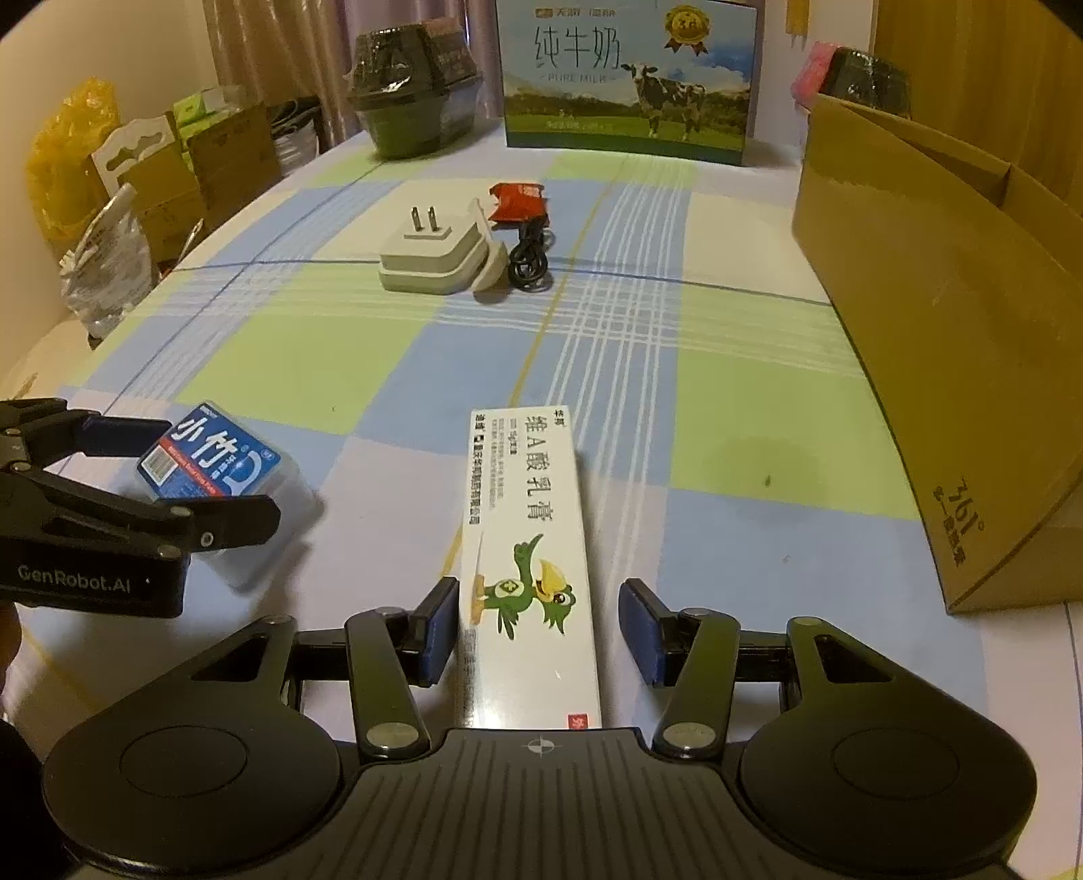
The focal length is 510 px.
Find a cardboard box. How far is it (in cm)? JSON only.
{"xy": [528, 670], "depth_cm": 11.6}
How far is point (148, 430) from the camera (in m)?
0.188
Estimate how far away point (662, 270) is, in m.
0.314
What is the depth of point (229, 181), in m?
0.920
